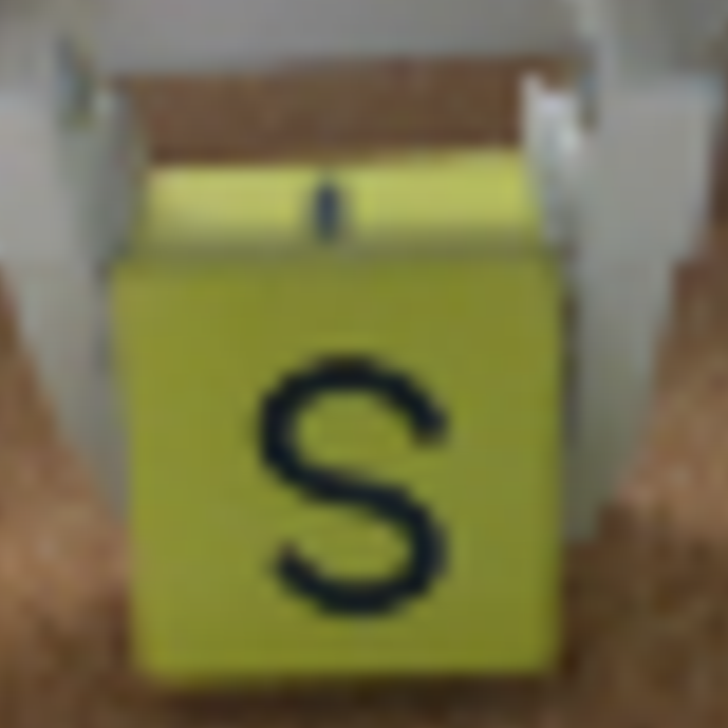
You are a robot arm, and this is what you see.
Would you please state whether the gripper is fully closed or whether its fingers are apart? The gripper's fingers are apart, so it is not fully closed.
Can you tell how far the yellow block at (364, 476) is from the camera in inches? Approximately 6.5 inches.
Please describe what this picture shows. The picture shows a yellow-green block marked with a dark letter S, positioned between two pale gripper fingers above a blurred brown surface.
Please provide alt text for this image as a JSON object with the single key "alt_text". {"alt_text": "A lettered block between the two pale fingers of a gripper, with a brown surface behind it."}
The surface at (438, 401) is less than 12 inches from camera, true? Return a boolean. True
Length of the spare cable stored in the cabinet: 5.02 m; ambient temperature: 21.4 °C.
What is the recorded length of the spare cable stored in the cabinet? The recorded length of the spare cable is 5.02 m.
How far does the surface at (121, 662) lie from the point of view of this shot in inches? Close to 6.9 inches.
